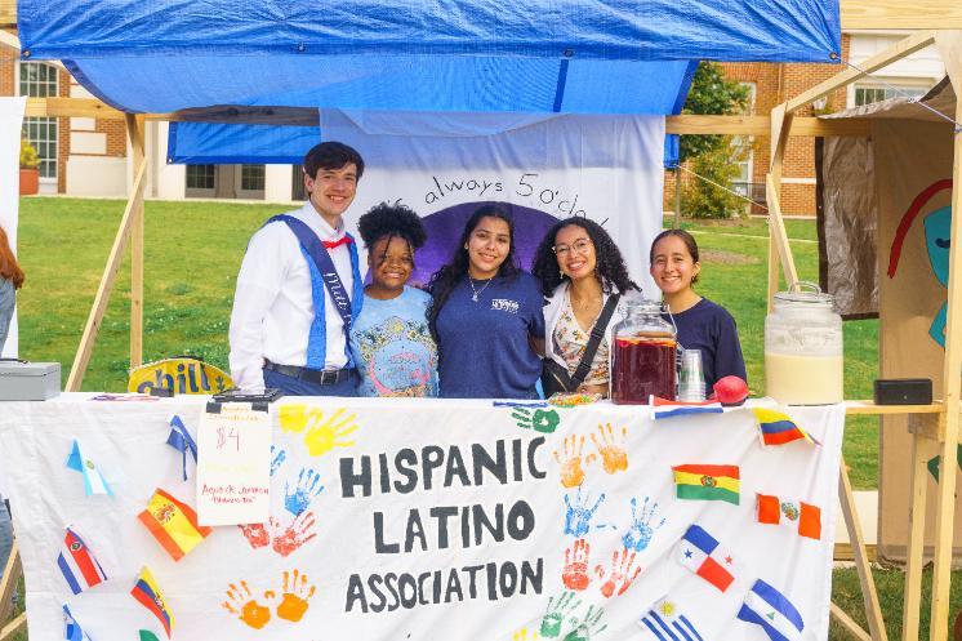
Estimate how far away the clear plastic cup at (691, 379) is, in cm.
350.2
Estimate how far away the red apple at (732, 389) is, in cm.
344.5
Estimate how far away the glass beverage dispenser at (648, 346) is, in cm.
353.9
